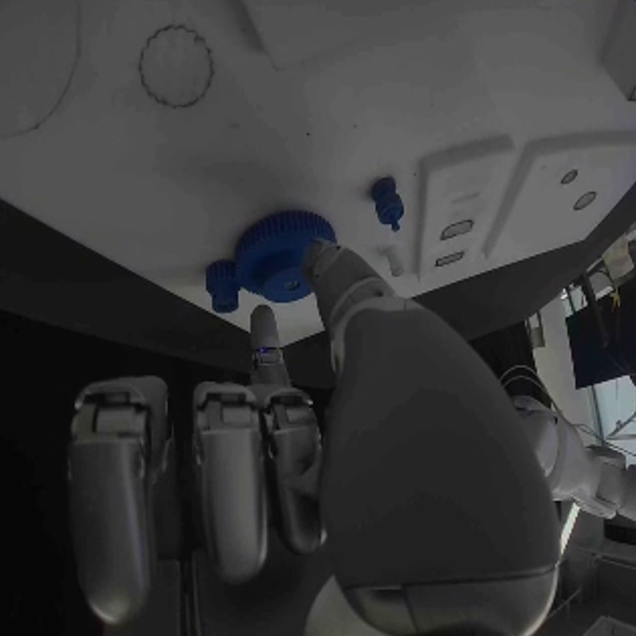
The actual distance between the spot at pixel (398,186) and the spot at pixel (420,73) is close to 0.06 m.
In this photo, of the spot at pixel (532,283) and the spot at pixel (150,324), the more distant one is the spot at pixel (532,283).
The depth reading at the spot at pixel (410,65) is 0.08 m.
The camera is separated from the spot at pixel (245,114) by 0.09 m.
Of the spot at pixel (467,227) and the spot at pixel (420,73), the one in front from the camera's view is the spot at pixel (420,73).
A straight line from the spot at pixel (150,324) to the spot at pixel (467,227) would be 0.25 m long.
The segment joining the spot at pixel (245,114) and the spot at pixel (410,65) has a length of 0.06 m.
